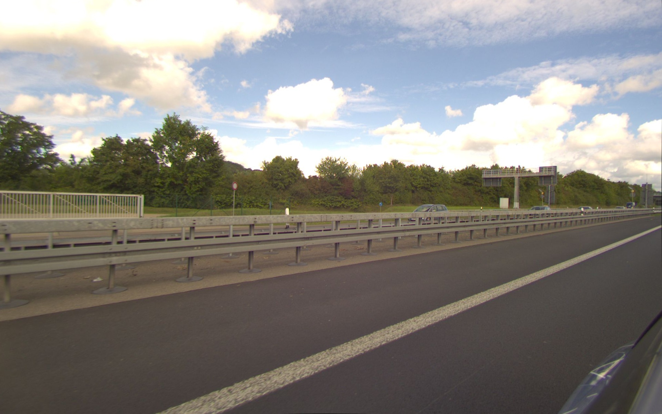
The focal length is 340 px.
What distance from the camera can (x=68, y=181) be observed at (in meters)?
39.7

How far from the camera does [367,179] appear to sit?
79394 mm

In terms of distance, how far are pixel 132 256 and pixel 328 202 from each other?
67.5 metres

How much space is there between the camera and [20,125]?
118 ft

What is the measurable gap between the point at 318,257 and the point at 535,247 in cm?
763

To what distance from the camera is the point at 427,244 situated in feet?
41.9

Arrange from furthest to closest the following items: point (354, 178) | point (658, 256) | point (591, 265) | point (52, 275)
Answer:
point (354, 178) > point (658, 256) > point (591, 265) > point (52, 275)

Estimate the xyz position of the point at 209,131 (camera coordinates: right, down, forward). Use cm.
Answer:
(-1569, -919, 4604)

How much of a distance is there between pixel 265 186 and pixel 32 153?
3724 cm

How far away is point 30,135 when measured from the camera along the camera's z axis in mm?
37738

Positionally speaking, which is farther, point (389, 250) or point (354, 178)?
point (354, 178)

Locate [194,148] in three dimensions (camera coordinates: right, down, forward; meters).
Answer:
(-18.84, -7.54, 48.91)

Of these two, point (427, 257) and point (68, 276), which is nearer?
point (68, 276)

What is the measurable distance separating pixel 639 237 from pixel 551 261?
10786 mm

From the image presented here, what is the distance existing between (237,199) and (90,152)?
27285 mm

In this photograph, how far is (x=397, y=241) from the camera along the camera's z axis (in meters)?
13.8

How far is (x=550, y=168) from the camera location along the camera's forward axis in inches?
2582

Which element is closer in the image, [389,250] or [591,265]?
[591,265]

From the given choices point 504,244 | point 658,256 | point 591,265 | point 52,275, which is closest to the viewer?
point 52,275

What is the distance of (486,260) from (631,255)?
4.89 m

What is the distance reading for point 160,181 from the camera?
4241 centimetres

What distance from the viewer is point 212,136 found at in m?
46.4

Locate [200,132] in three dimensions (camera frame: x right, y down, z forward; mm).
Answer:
(-17271, -9308, 46717)
